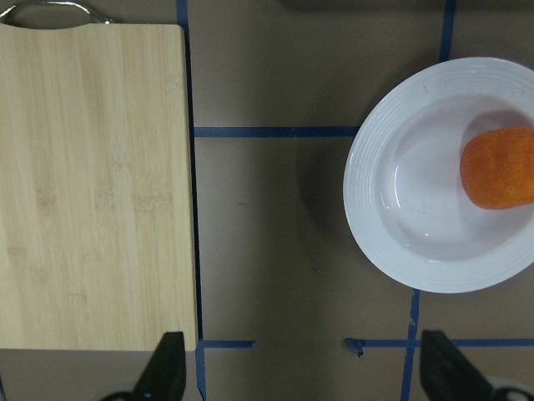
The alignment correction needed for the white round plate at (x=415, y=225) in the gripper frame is 13.4 centimeters right and 0.8 centimeters up.
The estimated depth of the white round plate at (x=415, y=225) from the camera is 39.2 centimeters.
